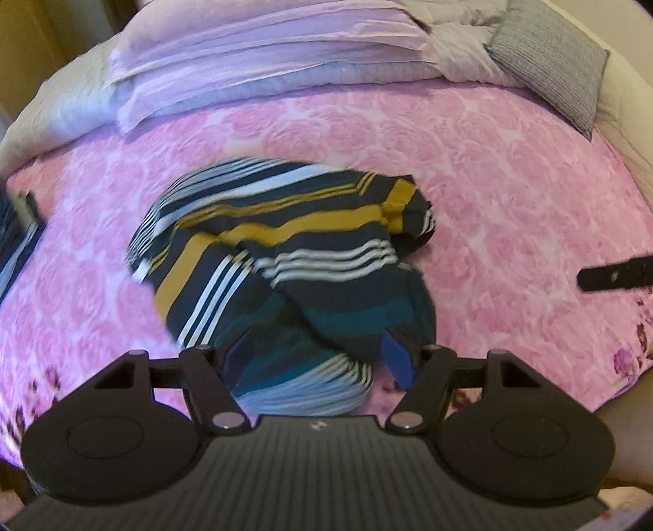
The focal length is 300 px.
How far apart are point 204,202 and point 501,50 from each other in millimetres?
867

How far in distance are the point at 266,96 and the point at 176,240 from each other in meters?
0.444

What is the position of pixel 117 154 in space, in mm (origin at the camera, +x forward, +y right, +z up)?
(585, -484, 262)

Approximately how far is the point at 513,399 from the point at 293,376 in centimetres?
24.1

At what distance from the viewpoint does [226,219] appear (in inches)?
16.27

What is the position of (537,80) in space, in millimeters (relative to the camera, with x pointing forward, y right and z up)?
(568, 623, 514)

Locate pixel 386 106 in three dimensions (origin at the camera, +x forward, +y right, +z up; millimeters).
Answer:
(610, 156, 353)

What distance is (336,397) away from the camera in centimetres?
28.2

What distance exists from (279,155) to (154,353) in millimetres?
415

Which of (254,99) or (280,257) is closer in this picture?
(280,257)

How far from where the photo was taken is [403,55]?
56.8cm

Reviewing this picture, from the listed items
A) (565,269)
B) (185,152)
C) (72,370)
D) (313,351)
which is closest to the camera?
(313,351)

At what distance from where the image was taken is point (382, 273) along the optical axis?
1.064 ft

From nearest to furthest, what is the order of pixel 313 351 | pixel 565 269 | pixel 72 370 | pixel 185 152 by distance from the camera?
1. pixel 313 351
2. pixel 72 370
3. pixel 565 269
4. pixel 185 152

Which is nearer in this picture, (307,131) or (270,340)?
(270,340)

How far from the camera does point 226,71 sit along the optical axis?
1.812 feet

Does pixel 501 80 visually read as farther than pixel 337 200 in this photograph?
Yes

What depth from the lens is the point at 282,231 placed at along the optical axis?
0.398 meters

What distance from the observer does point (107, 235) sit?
1.611 ft

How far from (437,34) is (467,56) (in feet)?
0.326

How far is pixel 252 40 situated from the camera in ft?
1.655

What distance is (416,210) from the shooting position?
381 millimetres

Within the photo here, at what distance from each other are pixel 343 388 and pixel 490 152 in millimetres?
578
